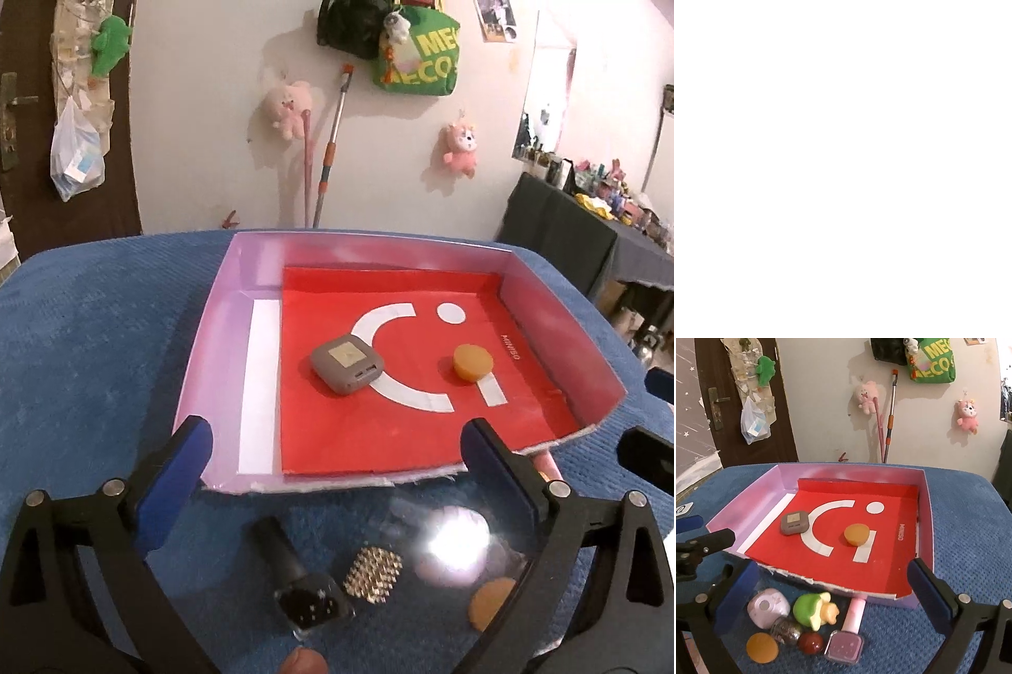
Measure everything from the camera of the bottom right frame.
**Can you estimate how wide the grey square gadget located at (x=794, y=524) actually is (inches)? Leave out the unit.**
2.0

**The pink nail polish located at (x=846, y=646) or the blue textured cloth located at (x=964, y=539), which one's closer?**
pink nail polish

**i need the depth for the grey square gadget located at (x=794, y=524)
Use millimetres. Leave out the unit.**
297

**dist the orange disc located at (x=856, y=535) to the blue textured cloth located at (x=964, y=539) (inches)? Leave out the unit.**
7.1

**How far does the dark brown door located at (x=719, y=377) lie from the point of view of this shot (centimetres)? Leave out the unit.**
67.8

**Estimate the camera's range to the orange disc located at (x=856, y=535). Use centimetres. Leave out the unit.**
26.2

